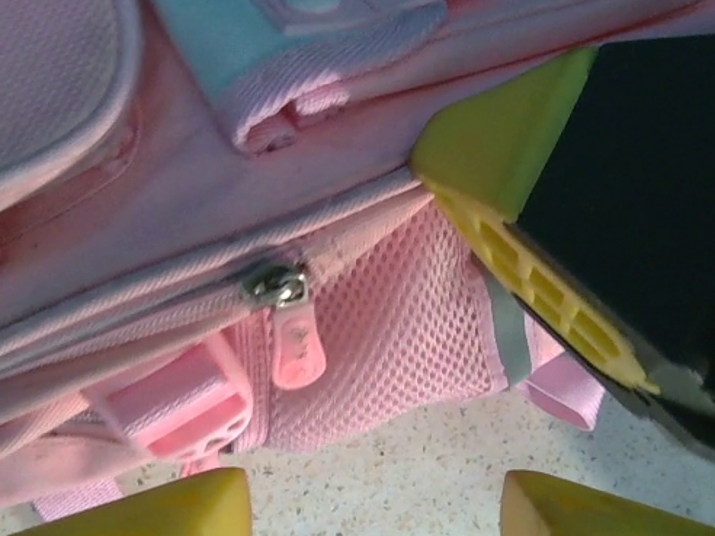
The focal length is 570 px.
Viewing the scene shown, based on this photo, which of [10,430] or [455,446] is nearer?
[10,430]

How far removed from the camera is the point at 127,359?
0.417 ft

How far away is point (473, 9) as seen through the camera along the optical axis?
14.2 centimetres

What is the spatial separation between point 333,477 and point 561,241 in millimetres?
198

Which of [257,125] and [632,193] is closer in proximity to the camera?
[632,193]

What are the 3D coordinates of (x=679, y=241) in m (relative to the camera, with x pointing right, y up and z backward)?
(0.047, 0.004, -0.081)

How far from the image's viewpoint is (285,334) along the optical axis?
0.14 metres

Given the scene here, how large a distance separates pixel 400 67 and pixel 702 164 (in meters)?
0.07

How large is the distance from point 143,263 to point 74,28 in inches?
2.38

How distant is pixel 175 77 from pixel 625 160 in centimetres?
10.3

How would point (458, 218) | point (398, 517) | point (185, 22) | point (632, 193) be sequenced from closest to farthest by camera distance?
point (632, 193) < point (458, 218) < point (185, 22) < point (398, 517)

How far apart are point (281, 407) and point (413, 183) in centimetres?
7.2

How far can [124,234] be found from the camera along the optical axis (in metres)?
0.12

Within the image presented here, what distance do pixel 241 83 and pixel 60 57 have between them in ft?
0.14

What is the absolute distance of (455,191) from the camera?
10.7 cm

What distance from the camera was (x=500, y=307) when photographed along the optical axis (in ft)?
0.51

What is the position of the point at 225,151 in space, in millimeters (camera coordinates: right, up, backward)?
(-30, 26, -129)

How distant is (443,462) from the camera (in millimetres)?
273

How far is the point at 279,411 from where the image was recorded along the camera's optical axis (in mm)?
157

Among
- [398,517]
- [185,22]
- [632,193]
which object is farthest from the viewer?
[398,517]

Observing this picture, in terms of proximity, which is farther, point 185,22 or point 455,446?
point 455,446

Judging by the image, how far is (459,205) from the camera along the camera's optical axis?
0.364 ft

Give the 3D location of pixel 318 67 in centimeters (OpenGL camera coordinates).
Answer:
(-0.8, 4.3, -12.5)
